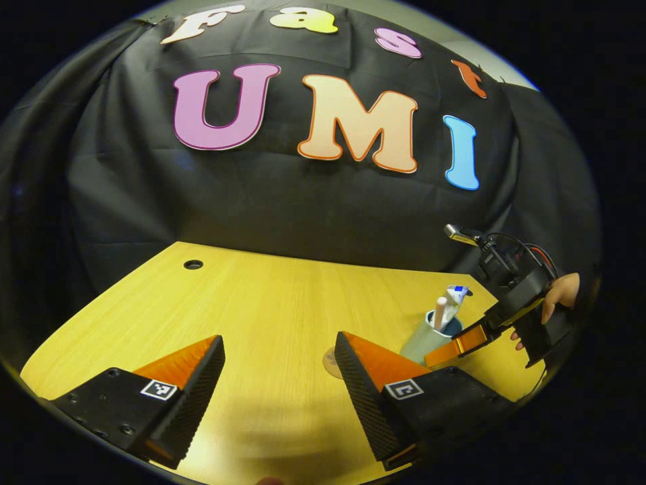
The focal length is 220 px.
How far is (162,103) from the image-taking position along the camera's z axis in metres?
0.353

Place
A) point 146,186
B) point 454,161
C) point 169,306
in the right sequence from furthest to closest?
1. point 454,161
2. point 146,186
3. point 169,306

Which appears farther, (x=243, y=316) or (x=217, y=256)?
(x=217, y=256)

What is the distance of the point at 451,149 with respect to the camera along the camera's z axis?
0.563 meters

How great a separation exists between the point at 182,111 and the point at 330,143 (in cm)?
42.2

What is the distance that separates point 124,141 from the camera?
36.5 centimetres

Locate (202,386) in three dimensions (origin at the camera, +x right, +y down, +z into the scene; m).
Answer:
(-0.058, 0.087, 0.075)

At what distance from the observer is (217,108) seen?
16.16 inches

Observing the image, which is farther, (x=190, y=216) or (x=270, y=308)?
(x=190, y=216)

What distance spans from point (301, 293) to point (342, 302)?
0.101 metres

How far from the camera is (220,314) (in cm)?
35.6

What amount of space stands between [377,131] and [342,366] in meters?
0.607

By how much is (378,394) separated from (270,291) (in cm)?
43.4

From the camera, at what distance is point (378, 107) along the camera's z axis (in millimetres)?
483

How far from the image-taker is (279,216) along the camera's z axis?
1.962ft

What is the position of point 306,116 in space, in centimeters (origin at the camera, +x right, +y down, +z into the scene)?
(-2.5, -36.7, 46.8)

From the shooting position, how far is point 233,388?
215mm

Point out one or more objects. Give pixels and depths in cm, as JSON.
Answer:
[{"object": "desk", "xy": [228, 303], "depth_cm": 39.6}]
